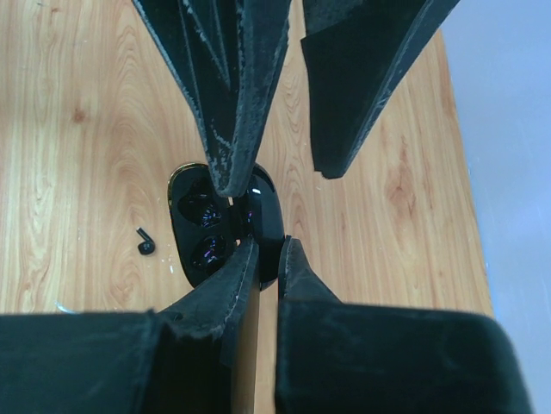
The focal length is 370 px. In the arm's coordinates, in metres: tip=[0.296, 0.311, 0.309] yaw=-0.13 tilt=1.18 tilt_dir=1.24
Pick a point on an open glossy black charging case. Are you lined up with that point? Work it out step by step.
Open glossy black charging case: at (199, 226)
Spot straight below the gripper: (165, 283)
Gap right in the image ≈ -0.026 m, after correcting for the viewing angle (in raw pixels, the point is right of the landing spot)
Gap up in the image ≈ 0.008 m
Image right, in the arm's axes = (cos(yaw), sin(yaw)) = (cos(-0.13), sin(-0.13)) = (0.992, -0.130)
Image up, in the arm's axes = (-sin(yaw), cos(yaw)) = (0.130, 0.992)
Move = gap right × image right + gap up × image up = -0.026 × (0.992, -0.130) + 0.008 × (0.130, 0.992) = (-0.025, 0.011) m
Goal = tip + move = (0.296, 0.311) + (-0.025, 0.011) = (0.271, 0.322) m
Length of the move = √((-0.025)² + 0.011²) = 0.027 m
Lined up (within 0.02 m)? 0.027 ≥ 0.02, so no
